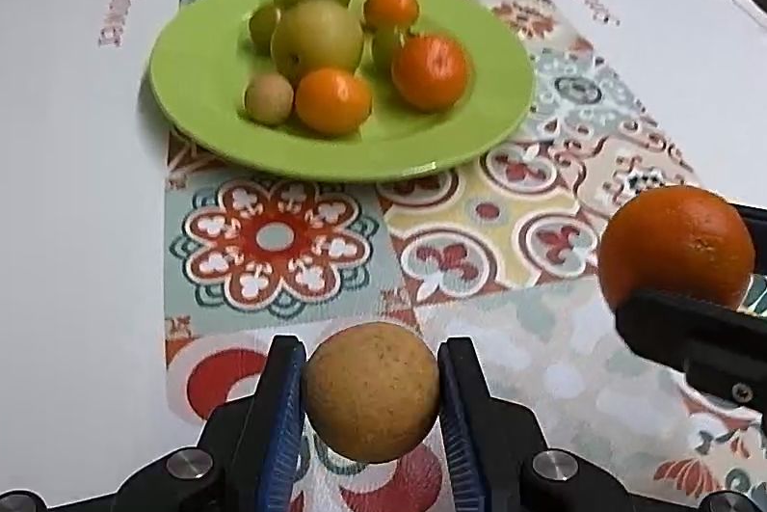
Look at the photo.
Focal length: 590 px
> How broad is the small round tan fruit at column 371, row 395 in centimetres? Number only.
2.6
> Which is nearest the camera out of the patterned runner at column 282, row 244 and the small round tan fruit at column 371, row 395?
small round tan fruit
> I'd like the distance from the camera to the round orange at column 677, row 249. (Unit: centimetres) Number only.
12.6
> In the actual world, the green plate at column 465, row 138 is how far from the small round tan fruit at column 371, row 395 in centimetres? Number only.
20.0
